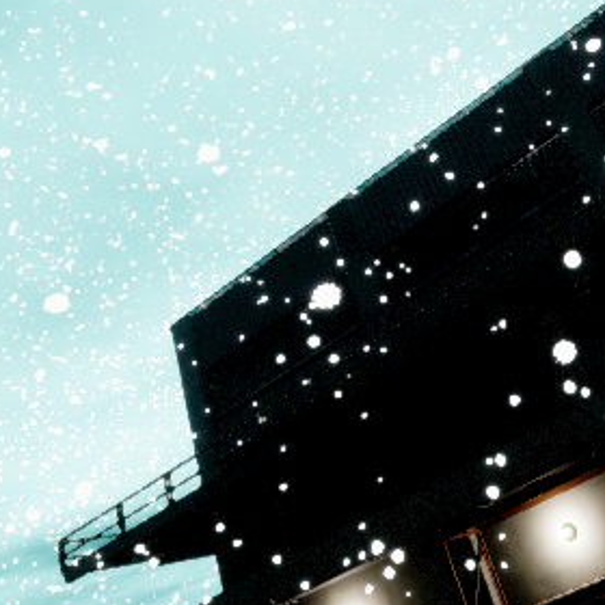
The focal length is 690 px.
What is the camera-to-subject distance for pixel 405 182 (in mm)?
21354

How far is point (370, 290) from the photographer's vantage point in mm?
21382

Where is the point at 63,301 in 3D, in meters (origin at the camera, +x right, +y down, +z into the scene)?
(-1.35, -0.05, 4.47)

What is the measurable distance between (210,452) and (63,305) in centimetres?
2112

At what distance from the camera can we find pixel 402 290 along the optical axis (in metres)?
21.0

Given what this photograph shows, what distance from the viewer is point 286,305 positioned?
78.7 ft

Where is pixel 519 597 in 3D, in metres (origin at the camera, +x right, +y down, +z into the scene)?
(5.42, 7.10, 17.15)

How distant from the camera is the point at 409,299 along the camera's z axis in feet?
67.6

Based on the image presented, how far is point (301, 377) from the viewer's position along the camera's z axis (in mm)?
23036

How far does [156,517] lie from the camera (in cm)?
2153

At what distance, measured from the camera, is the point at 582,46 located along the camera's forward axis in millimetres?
17772

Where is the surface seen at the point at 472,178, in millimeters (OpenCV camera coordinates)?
(5089, -3738, 19687)

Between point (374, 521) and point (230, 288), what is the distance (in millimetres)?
10533

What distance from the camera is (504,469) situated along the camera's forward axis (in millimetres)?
16432
